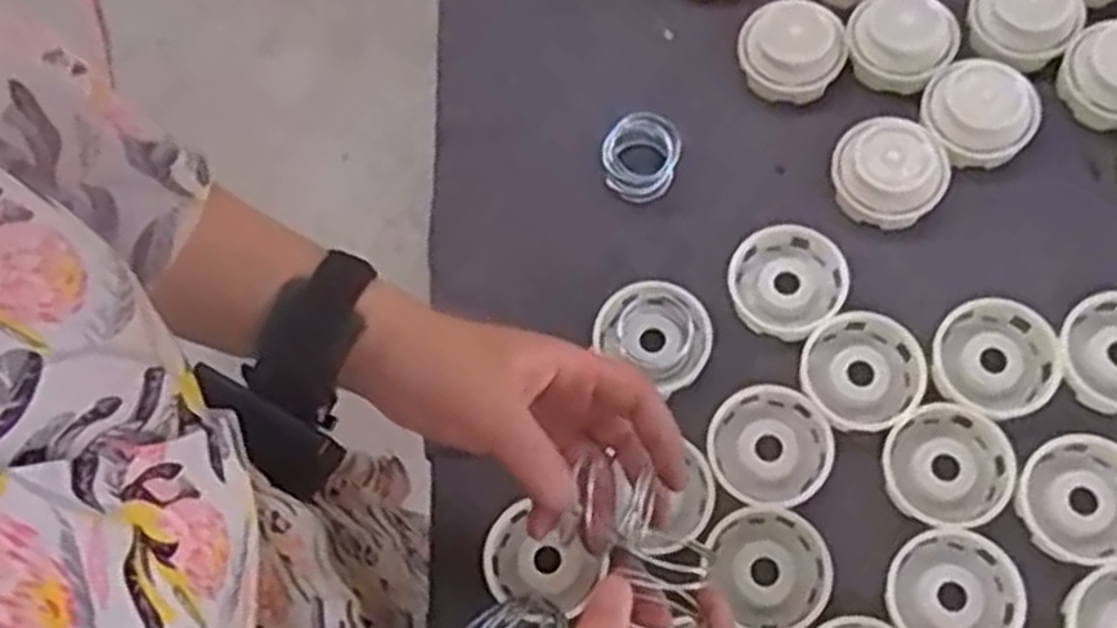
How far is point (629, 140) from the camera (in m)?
0.58
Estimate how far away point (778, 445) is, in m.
0.53
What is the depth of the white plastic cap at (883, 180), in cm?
56.9
